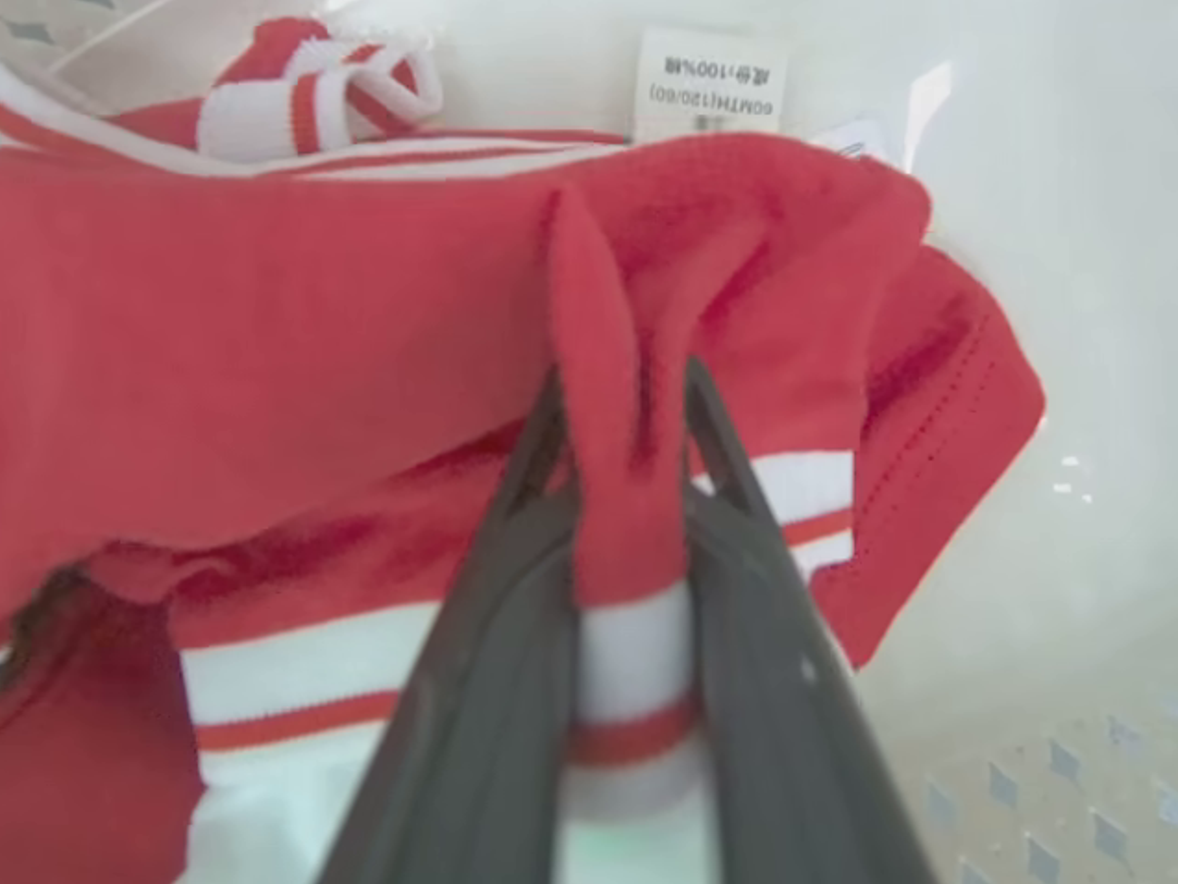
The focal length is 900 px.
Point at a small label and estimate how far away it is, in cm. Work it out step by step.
Position in the image: (709, 73)
Edges: (637, 84), (783, 92)
Size in the image = √((783 - 637)² + (92 - 84)²) = 146 px
Physical size ≈ 3.2 cm
Distance from the camera = focal length × physical size / size in the image = 900 × 3.2 / 146 = 19.7 cm
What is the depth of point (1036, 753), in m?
0.163
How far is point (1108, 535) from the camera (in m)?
0.194
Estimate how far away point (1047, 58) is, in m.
0.198
